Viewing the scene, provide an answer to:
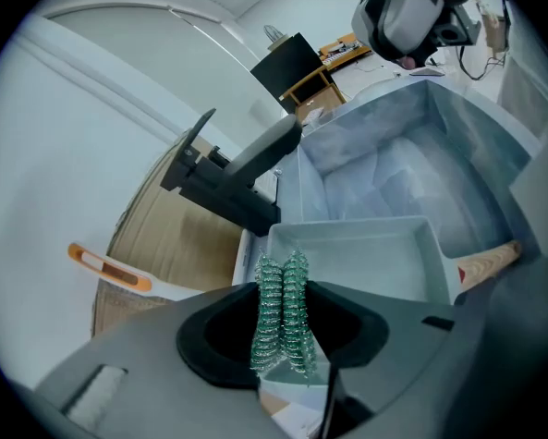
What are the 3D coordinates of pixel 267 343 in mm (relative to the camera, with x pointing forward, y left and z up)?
(71, 4, -77)

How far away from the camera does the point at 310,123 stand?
29.9 centimetres

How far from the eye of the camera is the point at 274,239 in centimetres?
15.4

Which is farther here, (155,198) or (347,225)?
(155,198)

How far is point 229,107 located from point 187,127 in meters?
0.719

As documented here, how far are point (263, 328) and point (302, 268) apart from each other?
4.8 centimetres

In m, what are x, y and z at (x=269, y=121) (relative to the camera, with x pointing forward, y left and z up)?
(1.124, 0.047, 0.902)

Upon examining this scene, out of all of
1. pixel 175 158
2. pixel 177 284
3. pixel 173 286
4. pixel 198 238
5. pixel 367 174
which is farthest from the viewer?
pixel 367 174

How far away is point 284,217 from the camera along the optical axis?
0.228 metres

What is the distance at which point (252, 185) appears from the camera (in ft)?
0.707

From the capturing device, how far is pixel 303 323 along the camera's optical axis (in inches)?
3.11

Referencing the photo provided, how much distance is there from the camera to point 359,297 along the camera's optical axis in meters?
0.060

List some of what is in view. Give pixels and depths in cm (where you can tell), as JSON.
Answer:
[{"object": "green wire scrubber", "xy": [286, 326]}, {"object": "pale square pan", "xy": [369, 257], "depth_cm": 14.7}]

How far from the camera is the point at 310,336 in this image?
0.077m

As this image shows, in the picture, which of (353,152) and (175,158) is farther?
(353,152)

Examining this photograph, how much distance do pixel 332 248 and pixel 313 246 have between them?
0.076 feet

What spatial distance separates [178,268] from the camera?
0.174 m

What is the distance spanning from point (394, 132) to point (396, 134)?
0.011 m
